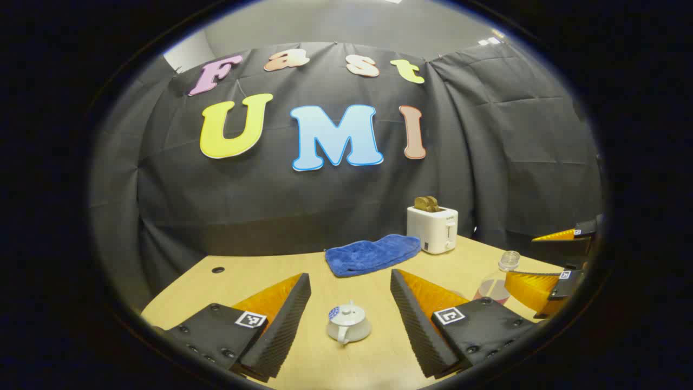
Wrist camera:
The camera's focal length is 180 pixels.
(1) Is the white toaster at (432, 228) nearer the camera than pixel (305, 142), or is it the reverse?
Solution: white toaster at (432, 228)
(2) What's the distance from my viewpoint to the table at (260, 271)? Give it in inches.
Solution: 20.9
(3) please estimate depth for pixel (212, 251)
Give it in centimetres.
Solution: 60.5
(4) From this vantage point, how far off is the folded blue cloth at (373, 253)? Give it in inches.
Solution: 23.7
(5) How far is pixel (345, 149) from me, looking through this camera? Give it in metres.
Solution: 0.680
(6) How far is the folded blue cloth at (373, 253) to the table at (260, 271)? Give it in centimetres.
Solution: 42.7
